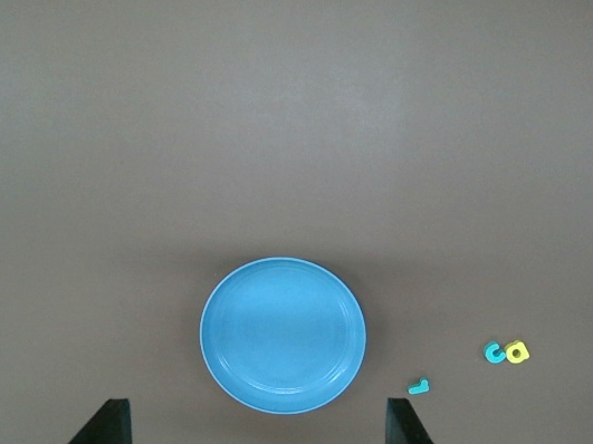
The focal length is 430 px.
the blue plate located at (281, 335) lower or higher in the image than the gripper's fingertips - higher
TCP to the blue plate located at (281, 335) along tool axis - 362 mm
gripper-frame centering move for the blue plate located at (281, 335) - right 3 mm, then down 81 mm
